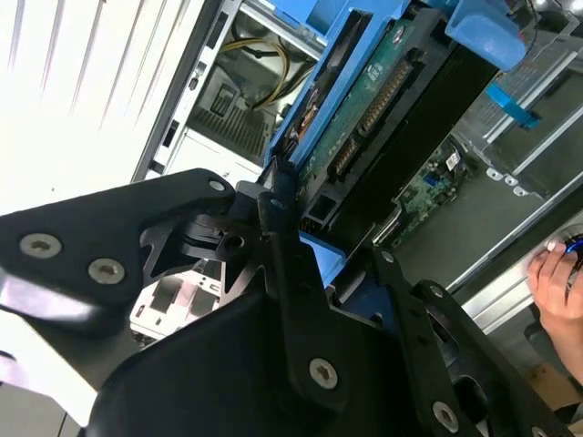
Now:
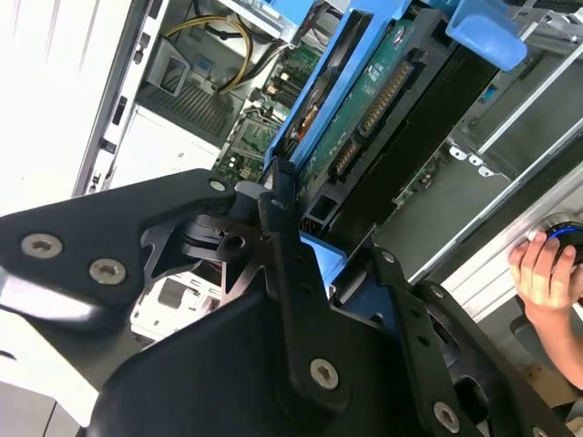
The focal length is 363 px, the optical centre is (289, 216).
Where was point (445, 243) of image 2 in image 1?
[477, 259]
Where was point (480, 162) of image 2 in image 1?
[515, 182]
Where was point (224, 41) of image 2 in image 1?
[259, 59]
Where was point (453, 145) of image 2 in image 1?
[489, 166]
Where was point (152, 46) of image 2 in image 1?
[207, 74]
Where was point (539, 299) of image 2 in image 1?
[555, 309]
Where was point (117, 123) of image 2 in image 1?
[167, 145]
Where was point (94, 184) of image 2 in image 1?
hidden
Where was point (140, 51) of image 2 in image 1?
[196, 78]
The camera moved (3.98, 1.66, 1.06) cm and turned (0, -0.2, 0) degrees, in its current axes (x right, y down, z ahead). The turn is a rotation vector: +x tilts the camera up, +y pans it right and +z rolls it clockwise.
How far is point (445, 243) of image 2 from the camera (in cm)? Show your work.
Same point in image 1: (477, 259)
Lens distortion: small
Without the rotation = (477, 259) rotated by (0, 0.2, 0) degrees = (479, 259)
Disparity in x = 479 − 445 = 34 px
Pixels from centre = 479 − 289 = 190 px
Depth = (focal length × move right − pixels from centre × move ahead) ÷ disparity = (363 × 3.98 − 190 × 1.06) ÷ 34 = (1444.74 − 201.4) ÷ 34 = 1243.34 ÷ 34 = 36.6 cm
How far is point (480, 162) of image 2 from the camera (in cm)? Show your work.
Same point in image 1: (515, 182)
Lens distortion: small
Without the rotation = (515, 182) rotated by (0, 0.2, 0) degrees = (517, 182)
Disparity in x = 517 − 480 = 37 px
Pixels from centre = 517 − 289 = 228 px
Depth = (focal length × move right − pixels from centre × move ahead) ÷ disparity = (363 × 3.98 − 228 × 1.06) ÷ 37 = (1444.74 − 241.68) ÷ 37 = 1203.06 ÷ 37 = 32.5 cm
